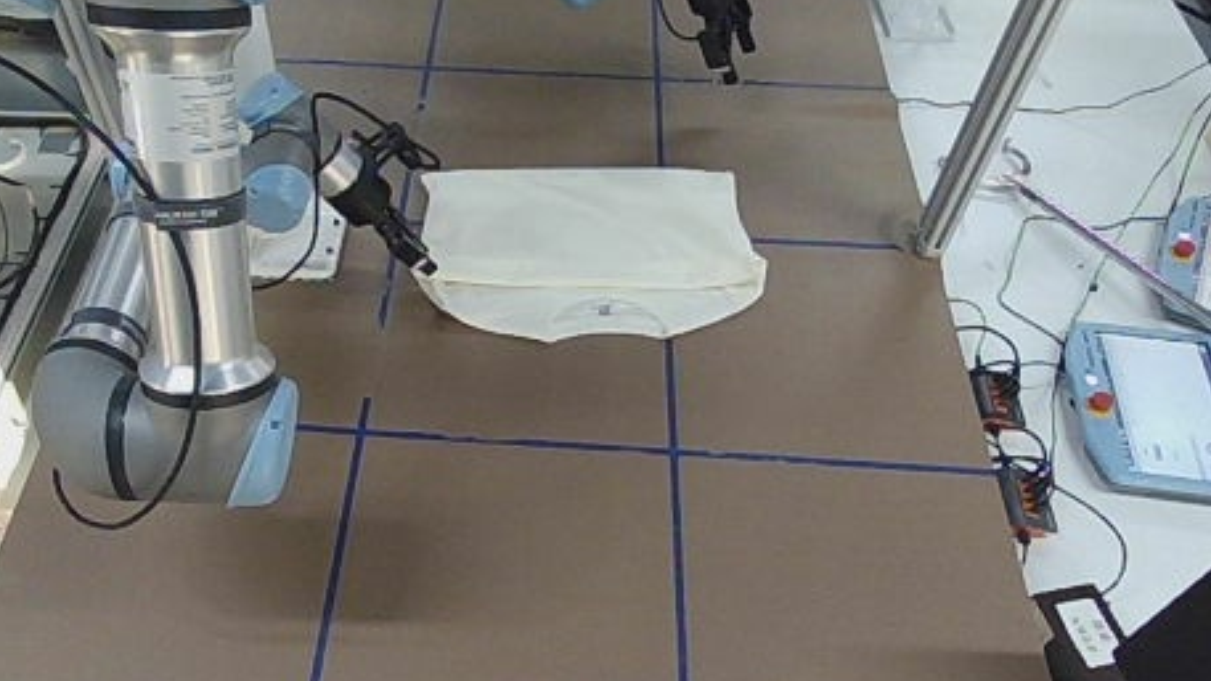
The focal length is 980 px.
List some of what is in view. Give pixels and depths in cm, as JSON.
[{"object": "pink metal rod", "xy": [1175, 287], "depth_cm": 150.2}]
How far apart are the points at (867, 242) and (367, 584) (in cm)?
90.8
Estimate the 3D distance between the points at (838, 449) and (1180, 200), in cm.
93.0
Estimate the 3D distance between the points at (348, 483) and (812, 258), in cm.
76.5
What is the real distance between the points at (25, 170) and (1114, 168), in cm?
252.5
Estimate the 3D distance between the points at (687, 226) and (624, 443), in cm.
40.7
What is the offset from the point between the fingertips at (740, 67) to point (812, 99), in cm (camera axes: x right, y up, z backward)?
14.5, -1.6, -9.3
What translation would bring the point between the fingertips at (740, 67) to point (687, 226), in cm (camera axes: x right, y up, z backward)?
-10.7, -28.1, 11.2
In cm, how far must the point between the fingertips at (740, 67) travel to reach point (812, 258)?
35.9
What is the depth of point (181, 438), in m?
0.83
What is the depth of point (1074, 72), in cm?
188.1
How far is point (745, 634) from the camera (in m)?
1.09
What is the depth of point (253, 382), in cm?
82.8
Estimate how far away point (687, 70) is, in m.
1.71
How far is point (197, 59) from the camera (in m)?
0.70
